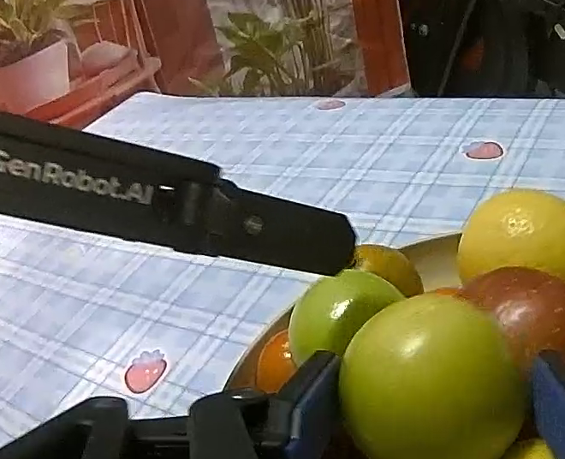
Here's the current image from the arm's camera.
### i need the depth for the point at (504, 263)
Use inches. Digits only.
8.7

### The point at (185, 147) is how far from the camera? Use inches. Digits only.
20.9

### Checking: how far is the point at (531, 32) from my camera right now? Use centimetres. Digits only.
107.9

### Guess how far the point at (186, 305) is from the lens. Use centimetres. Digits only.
34.0

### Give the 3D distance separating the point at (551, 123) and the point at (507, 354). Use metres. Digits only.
0.317

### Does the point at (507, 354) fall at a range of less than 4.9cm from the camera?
no

